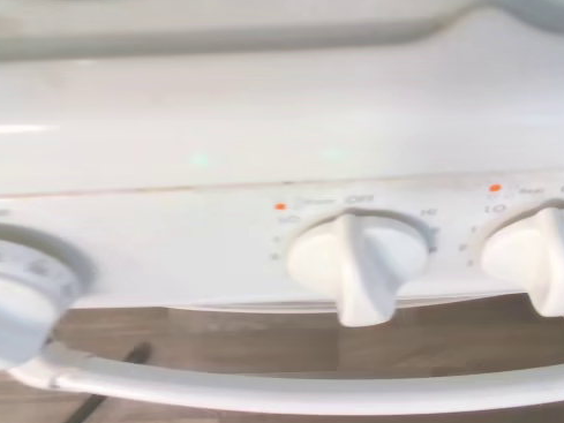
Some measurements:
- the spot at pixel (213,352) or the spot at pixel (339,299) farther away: the spot at pixel (213,352)
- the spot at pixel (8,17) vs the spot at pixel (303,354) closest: the spot at pixel (8,17)
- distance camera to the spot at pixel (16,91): 19.7 cm
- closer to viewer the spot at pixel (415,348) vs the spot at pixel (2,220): the spot at pixel (2,220)
